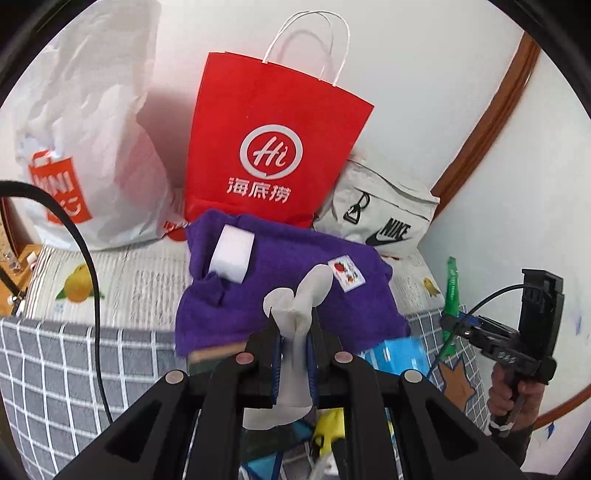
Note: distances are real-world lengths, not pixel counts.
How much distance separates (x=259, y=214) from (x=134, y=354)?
28.1 centimetres

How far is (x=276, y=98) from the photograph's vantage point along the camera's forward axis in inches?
8.89

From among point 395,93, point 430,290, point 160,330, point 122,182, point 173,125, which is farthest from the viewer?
point 430,290

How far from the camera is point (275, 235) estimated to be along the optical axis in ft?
1.282

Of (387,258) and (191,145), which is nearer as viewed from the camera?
(191,145)

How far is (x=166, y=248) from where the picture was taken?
0.311 m

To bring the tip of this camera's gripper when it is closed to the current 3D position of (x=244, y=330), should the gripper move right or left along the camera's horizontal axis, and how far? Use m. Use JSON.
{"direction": "left", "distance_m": 0.054}

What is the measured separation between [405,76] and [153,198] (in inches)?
20.88

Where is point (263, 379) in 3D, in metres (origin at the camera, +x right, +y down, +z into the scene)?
(-0.010, 0.042, 0.070)

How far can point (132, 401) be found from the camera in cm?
16.4

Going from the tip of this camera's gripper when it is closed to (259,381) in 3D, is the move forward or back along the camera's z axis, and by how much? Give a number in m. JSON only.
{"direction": "back", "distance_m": 0.061}

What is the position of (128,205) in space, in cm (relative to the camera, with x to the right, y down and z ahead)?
(-19.7, -6.2, 21.7)

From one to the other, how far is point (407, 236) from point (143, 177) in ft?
1.725

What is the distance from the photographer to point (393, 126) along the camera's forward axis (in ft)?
1.413

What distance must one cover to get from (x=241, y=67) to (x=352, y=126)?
0.551ft

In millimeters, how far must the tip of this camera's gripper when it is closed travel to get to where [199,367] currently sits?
121

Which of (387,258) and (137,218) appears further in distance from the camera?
(387,258)

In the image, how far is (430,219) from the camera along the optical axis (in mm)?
512

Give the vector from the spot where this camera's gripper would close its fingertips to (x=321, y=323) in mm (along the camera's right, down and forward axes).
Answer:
(45, 65, 198)

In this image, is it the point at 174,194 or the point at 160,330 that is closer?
the point at 160,330

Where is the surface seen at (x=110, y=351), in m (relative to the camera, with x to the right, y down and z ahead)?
(-0.205, 0.107, 0.178)

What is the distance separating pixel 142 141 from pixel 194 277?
0.590 ft

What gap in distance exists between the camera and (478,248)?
0.539 metres

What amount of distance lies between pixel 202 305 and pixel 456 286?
0.294 m

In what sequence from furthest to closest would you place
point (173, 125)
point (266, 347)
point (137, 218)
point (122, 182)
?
point (173, 125)
point (137, 218)
point (122, 182)
point (266, 347)

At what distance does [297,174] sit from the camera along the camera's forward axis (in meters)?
0.320

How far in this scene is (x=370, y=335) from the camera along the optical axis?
13.19 inches
